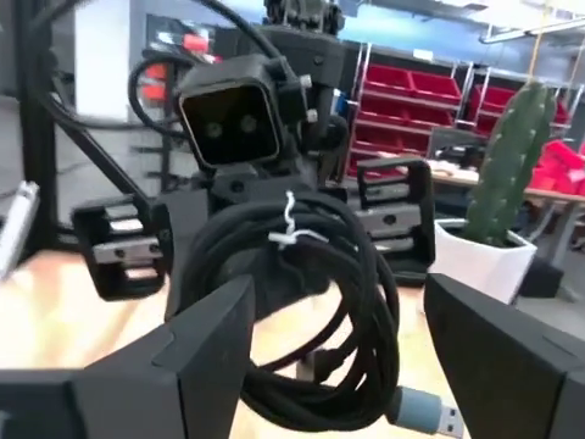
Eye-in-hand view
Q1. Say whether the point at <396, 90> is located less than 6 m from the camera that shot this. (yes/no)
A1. yes

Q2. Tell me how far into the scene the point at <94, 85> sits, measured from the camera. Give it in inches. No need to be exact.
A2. 183 in

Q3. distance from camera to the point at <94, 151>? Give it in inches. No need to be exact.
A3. 23 in

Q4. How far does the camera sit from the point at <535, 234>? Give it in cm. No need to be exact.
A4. 319 cm

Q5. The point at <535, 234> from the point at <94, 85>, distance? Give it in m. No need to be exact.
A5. 4.88 m

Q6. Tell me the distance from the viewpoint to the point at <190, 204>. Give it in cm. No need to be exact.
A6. 18 cm

